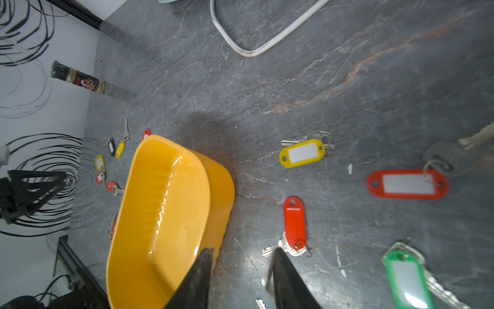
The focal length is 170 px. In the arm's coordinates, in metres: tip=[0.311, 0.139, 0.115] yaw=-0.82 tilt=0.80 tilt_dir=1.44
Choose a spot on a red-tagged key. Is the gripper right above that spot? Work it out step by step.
Red-tagged key: at (294, 214)
Spot straight below the gripper: (297, 216)
Error right in the picture: about -0.004 m
Error up in the picture: about 0.001 m
Picture right, in the arm's axes = (cos(yaw), sin(yaw)) = (cos(-0.82), sin(-0.82)) = (0.682, -0.731)
Picture up, in the arm's axes = (-sin(yaw), cos(yaw)) = (0.731, 0.682)
Move = error right * picture right + error up * picture up = -0.004 * (0.682, -0.731) + 0.001 * (0.731, 0.682) = (-0.002, 0.004) m
Goal = tip + move = (0.311, 0.139) + (-0.002, 0.004) = (0.309, 0.143) m
Length of the move = sqrt((-0.002)^2 + 0.004^2) = 0.004 m
Lined up (within 0.02 m)? 0.004 < 0.02, so yes
